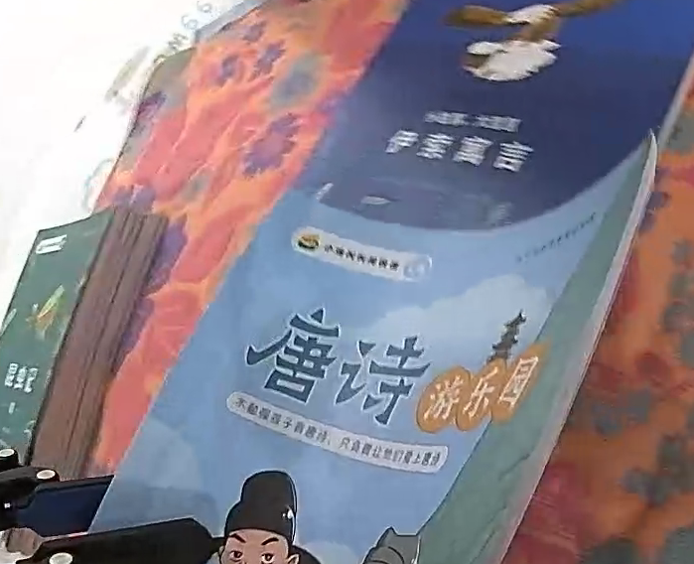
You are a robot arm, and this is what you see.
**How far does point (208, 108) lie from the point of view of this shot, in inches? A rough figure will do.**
17 in

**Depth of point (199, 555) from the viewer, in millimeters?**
172 mm

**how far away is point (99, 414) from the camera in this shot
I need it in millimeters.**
349 mm

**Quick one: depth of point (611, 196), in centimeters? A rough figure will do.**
19 cm

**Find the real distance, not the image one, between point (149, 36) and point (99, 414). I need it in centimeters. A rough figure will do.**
58 cm

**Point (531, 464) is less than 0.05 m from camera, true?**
no

